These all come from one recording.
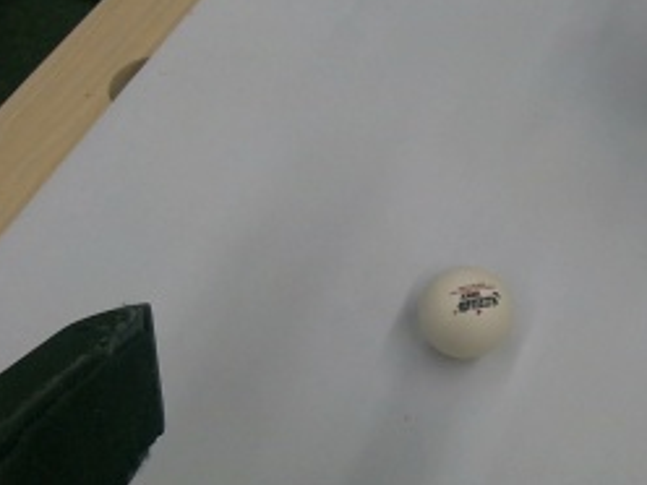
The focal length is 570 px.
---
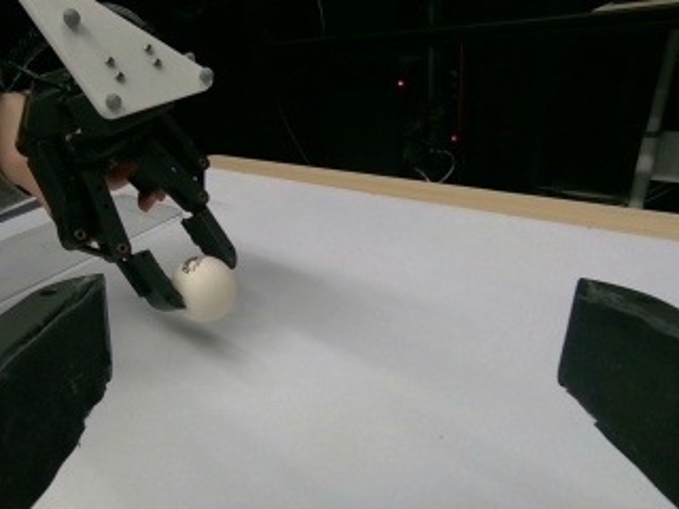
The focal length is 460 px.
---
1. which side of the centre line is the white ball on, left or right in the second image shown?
Left.
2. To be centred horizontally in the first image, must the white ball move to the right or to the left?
Left.
